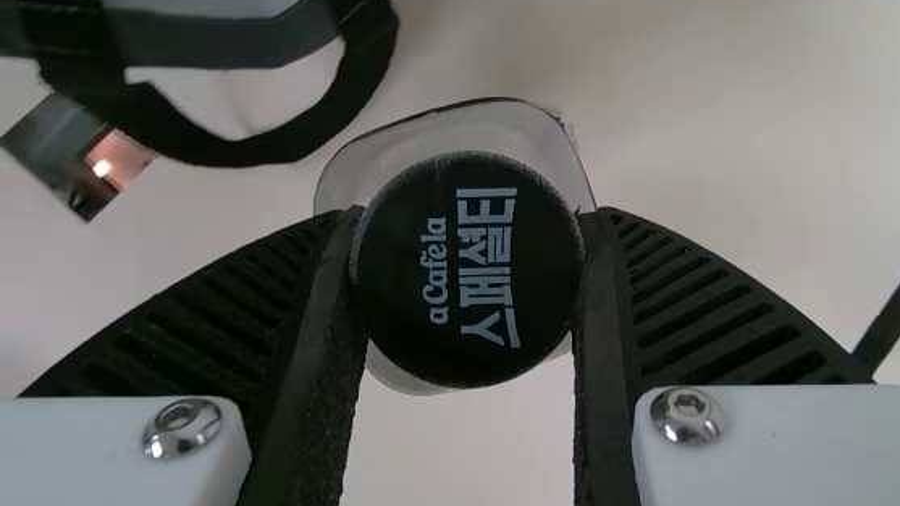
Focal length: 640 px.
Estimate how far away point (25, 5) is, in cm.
22.2
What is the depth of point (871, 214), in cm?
39.0
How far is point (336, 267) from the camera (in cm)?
9.9
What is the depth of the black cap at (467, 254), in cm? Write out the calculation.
True size ≈ 3.7 cm
Endpoints: (450, 385), (481, 152)
Apparent size = √((481 − 450)² + (385 − 152)²) = 235 px
Distance = focal length × true size ÷ apparent size = 640 × 3.7 ÷ 235 = 10.1 cm
